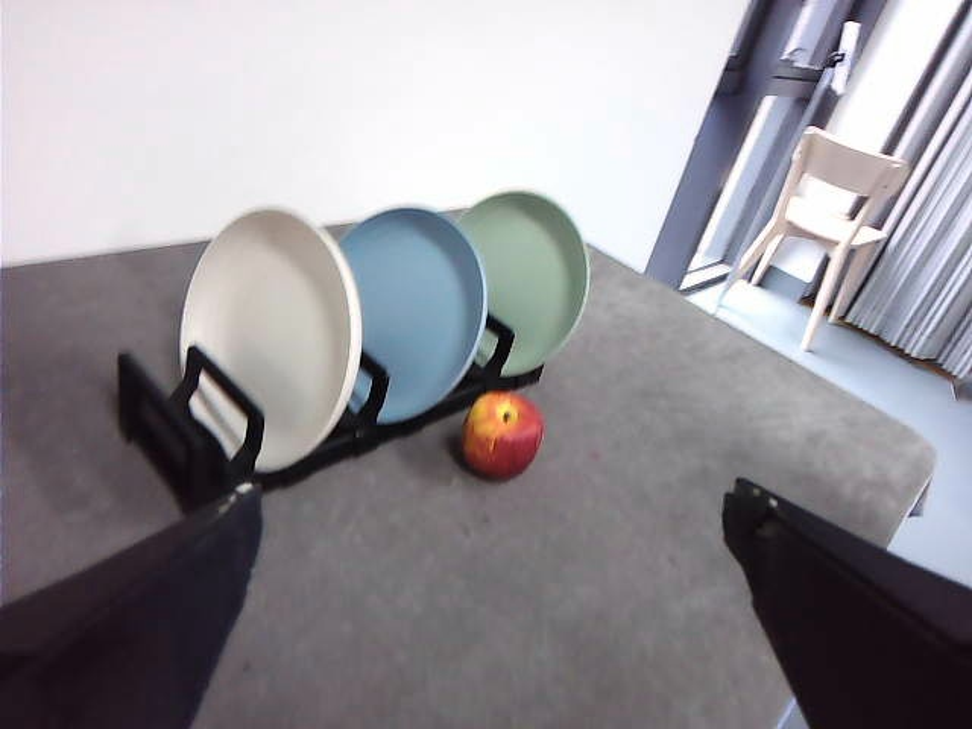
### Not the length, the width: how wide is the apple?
The apple is roughly 67 millimeters across.

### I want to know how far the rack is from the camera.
Along the camera's viewing axis, the rack is 514 millimeters out.

